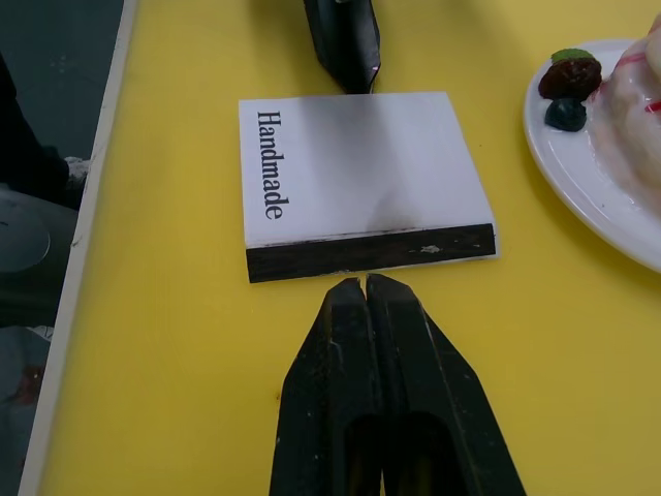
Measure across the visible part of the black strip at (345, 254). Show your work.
Real span ~ 8.6 cm
Endpoints: (248, 265), (493, 238)
Span in pixels = sqrt((493 - 248)**2 + (265 - 238)**2) = 246 px
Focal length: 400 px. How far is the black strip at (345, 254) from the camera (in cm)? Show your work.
Depth = focal length * real span / span in pixels = 400 * 8.6 / 246 = 14.0 cm
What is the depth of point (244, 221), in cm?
14.2
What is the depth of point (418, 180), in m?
0.152
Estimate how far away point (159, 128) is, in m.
0.161
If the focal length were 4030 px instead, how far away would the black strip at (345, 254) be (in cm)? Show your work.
Depth = focal length * real span / span in pixels = 4030 * 8.6 / 246 = 140.9 cm
